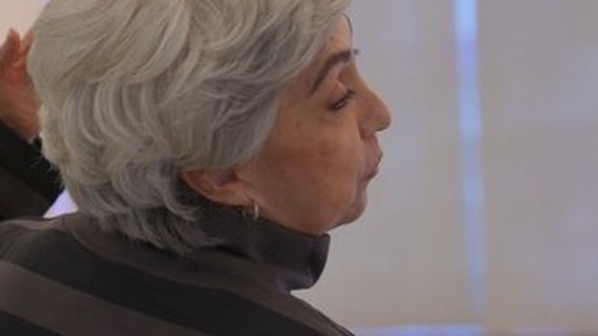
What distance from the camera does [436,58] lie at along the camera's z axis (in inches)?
106

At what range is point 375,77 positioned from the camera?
8.52 ft

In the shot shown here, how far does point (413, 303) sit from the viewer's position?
2.62 metres

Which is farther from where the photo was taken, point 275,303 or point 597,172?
point 597,172

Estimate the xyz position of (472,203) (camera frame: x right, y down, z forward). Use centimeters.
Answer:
(26, 5, 277)

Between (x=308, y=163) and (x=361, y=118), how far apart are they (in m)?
0.05

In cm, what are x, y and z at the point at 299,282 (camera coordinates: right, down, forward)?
(0, 7, 114)

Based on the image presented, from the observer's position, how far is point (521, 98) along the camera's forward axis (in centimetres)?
281

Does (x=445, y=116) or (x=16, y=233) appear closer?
(x=16, y=233)

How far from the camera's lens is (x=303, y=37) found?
1092 mm

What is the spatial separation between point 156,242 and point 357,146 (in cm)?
14

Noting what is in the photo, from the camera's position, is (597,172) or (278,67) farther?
(597,172)

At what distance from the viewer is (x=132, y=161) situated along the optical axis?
110cm

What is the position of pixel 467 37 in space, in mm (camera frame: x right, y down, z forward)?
(252, -195, 2730)

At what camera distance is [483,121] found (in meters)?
2.78

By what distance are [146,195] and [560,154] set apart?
1.79 m

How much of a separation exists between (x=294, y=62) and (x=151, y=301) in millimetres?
169

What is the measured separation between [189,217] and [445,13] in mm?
1631

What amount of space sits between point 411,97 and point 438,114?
6cm

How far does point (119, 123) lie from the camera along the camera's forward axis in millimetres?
1099

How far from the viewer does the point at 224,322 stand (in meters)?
1.07
